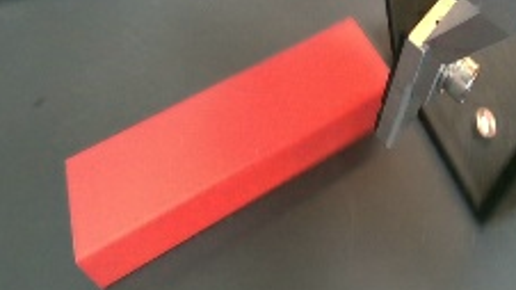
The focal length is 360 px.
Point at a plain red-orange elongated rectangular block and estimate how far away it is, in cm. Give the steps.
Position in the image: (147, 188)
Edges: (73, 230), (378, 56)
Size in the image = √((378 - 73)² + (230 - 56)²) = 351 px
True size ≈ 15.0 cm
Distance = focal length · true size / size in the image = 360 · 15.0 / 351 = 15.4 cm
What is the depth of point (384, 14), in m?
0.237
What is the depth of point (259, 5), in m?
0.243
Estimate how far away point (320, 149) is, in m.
0.176
